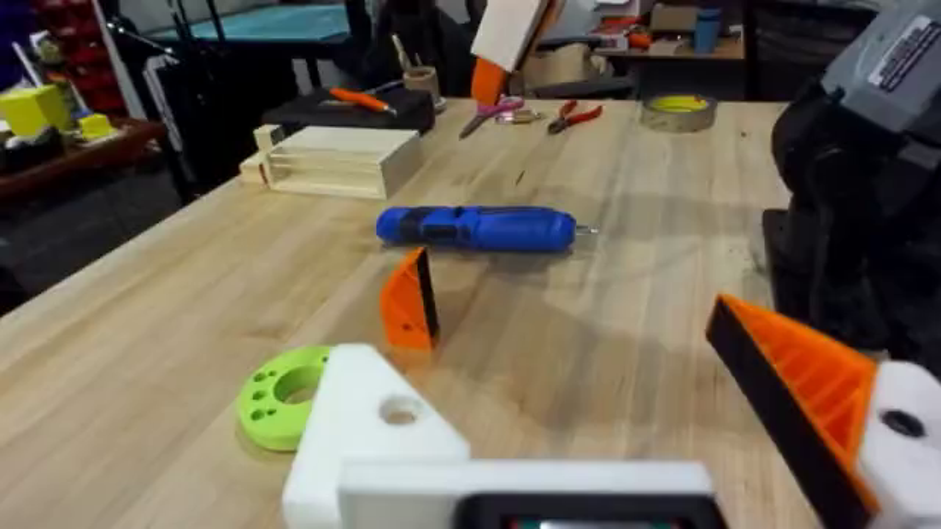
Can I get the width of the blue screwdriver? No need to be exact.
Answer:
44 mm.
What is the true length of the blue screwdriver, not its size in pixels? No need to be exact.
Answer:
206 mm.
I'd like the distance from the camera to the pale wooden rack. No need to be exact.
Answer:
694 mm.
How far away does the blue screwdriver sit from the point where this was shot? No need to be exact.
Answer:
526 mm.
